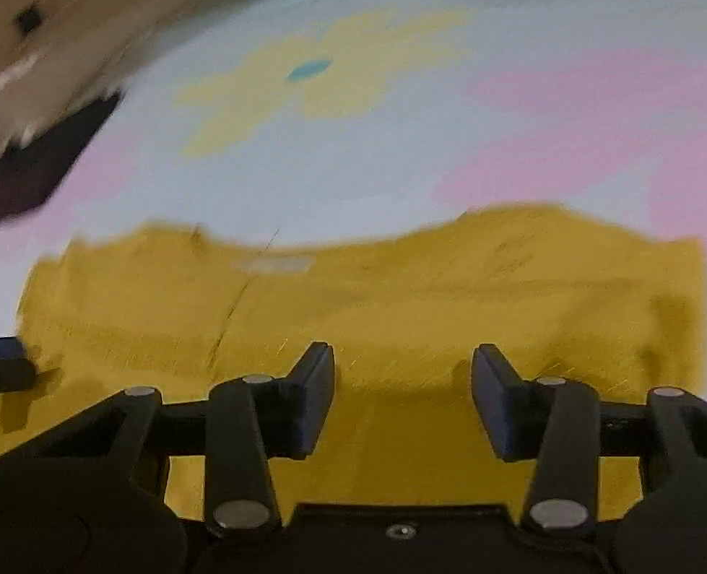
Which is nearest the camera out of pixel (435, 138) and the dark cloth at (37, 170)?
a: pixel (435, 138) b: the dark cloth at (37, 170)
-> a
What depth would a depth sensor at the camera report for pixel (201, 178)?
a: 20.7 centimetres b: 43.4 centimetres c: 91.2 centimetres
-> b
Pixel (171, 172) and pixel (406, 166): which of them is farther from the lens?
a: pixel (171, 172) b: pixel (406, 166)
-> a
Depth reading at pixel (487, 51)?
a: 22.6 centimetres b: 12.5 centimetres c: 40.9 centimetres d: 73.7 centimetres
-> c
Which one is farther, camera-wise: pixel (175, 169) or pixel (211, 80)?
a: pixel (211, 80) b: pixel (175, 169)
-> a
Please determine how far apart the dark cloth at (37, 170) and pixel (175, 169) are.
a: 26.4 centimetres b: 6.0 centimetres c: 12.6 centimetres d: 55.2 centimetres
-> a
